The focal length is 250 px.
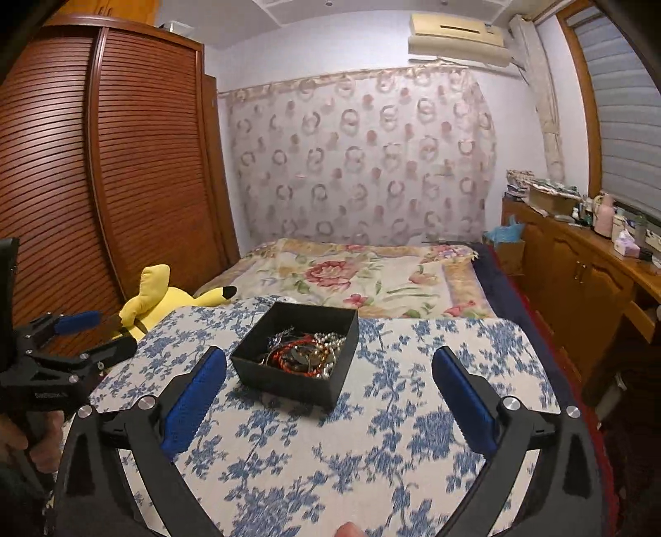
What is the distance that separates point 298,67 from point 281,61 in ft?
0.601

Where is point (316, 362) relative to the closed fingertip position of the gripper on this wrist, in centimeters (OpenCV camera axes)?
(-1.7, 6.8, 17.4)

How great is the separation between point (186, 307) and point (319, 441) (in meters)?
0.425

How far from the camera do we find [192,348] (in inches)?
14.95

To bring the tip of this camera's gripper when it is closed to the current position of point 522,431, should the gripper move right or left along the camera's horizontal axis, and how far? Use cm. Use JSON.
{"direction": "right", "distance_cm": 5.3}

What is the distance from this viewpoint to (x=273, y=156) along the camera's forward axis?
6.698 feet

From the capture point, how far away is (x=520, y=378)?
0.244 meters

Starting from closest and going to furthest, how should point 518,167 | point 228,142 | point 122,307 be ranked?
point 122,307 < point 518,167 < point 228,142

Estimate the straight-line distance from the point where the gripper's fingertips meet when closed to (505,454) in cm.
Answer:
9.9

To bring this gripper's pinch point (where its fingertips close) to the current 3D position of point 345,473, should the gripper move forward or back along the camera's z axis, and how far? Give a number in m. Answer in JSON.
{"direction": "forward", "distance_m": 0.063}

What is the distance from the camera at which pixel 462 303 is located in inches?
34.95

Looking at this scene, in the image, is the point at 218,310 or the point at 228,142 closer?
the point at 218,310

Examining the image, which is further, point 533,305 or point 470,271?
point 533,305

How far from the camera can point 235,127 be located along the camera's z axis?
196.0 cm

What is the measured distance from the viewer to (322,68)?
1.620m

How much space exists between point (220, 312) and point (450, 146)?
6.687 feet

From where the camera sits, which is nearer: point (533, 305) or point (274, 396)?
point (274, 396)

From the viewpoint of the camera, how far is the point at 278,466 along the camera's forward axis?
202mm

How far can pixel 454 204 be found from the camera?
188.5 cm

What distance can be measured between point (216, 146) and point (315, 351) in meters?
2.228

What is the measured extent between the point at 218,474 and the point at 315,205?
2155 mm

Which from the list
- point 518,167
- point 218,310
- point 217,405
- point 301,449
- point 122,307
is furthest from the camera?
point 518,167

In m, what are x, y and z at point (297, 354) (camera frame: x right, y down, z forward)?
(-0.040, 0.096, 0.311)

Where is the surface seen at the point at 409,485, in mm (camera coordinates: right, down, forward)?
(75, 192, 169)

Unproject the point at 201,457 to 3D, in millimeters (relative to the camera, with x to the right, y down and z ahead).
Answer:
(-143, 200, 205)

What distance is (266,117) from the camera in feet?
6.188

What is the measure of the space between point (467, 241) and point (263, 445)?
2227mm
